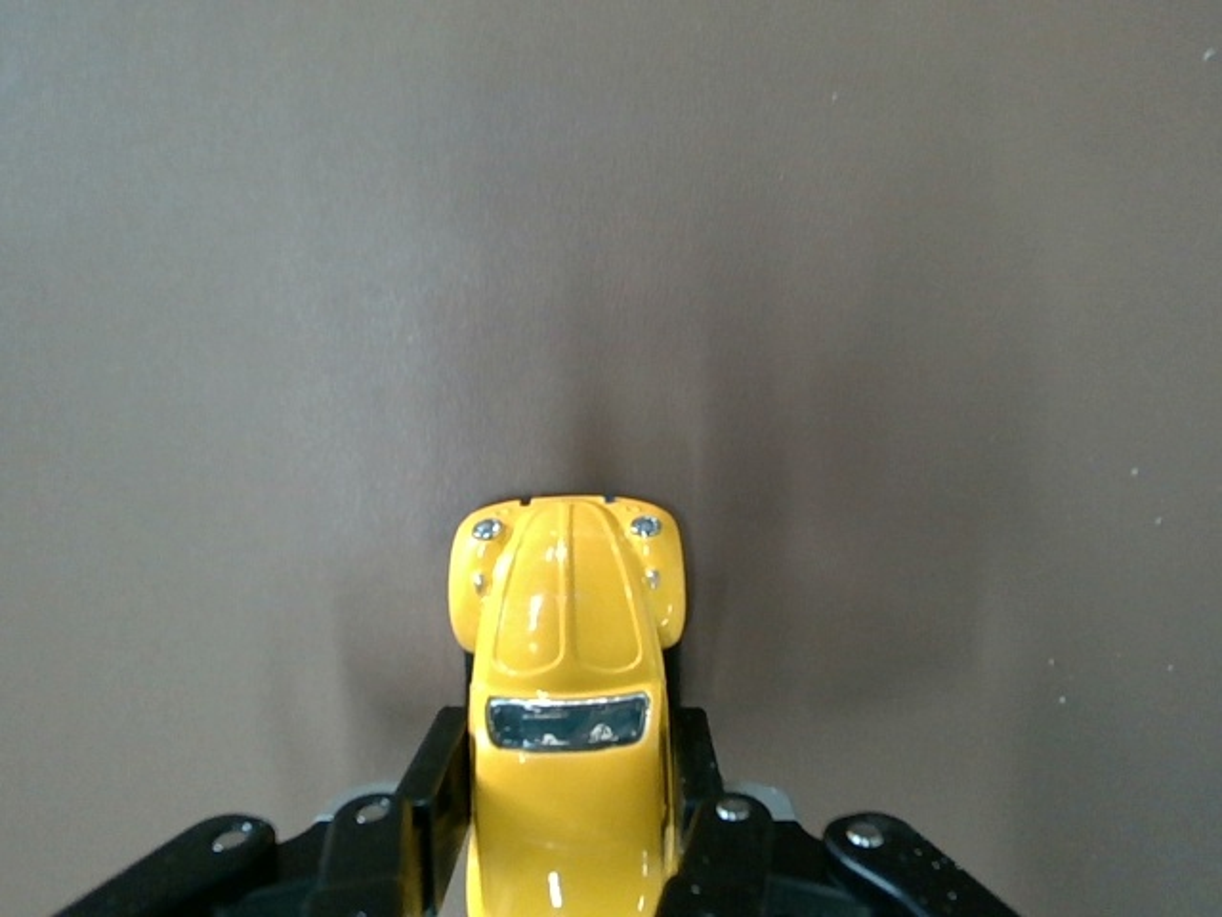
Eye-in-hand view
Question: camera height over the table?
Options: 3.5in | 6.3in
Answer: 6.3in

